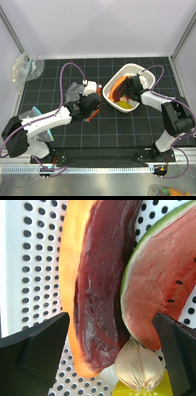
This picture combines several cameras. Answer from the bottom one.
Right now, the basket at pixel x=25, y=261 is 105 mm from the gripper tips.
The separation between the fingertips and the watermelon slice at pixel x=176, y=269 measures 69 mm.
